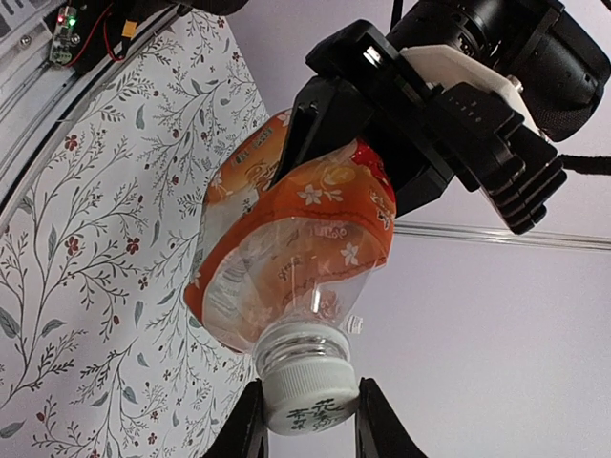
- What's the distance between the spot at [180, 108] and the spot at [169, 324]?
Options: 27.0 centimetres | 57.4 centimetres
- 27.0 centimetres
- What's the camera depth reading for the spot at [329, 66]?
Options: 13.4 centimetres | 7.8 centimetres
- 13.4 centimetres
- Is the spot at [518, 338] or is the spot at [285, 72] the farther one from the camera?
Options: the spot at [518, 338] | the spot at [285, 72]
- the spot at [518, 338]
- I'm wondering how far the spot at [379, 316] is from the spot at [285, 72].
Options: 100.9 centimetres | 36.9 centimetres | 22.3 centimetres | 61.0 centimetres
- 61.0 centimetres
